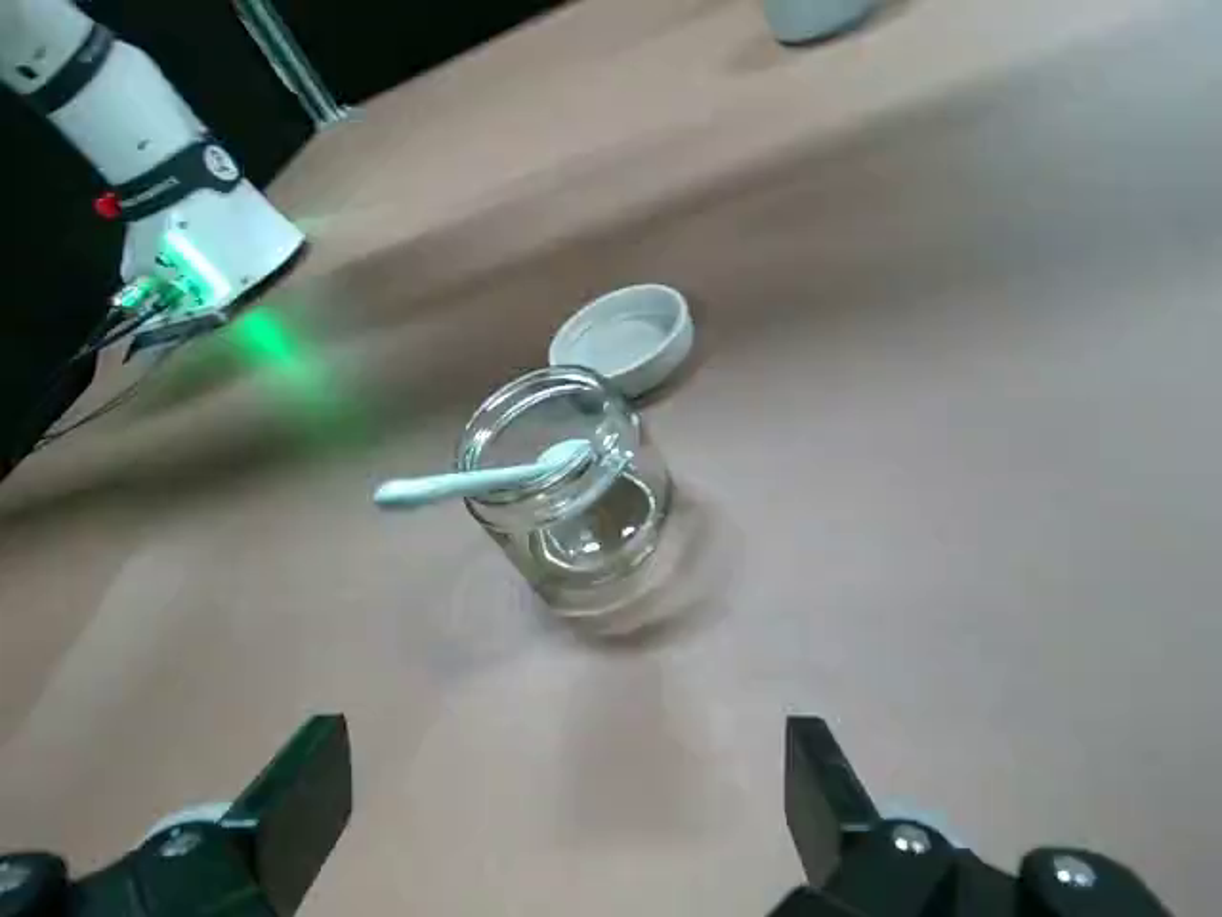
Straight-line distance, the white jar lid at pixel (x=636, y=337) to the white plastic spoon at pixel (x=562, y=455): 17cm.
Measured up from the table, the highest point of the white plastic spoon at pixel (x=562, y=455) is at 10cm.
